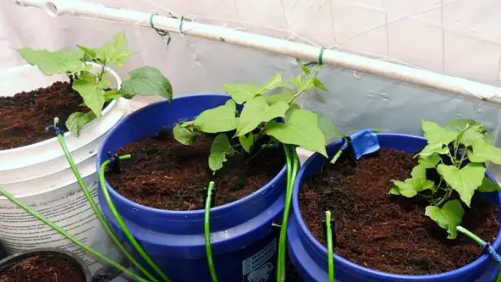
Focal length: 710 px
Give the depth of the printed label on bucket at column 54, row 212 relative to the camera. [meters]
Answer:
1.112 meters
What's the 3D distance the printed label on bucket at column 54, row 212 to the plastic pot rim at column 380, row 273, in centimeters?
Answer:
54.7 centimeters
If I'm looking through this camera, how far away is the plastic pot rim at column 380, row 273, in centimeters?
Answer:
87.5 centimeters
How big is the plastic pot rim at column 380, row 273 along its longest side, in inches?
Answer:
10.4 inches
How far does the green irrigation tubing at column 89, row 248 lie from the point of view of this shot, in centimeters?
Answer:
106.8 centimeters
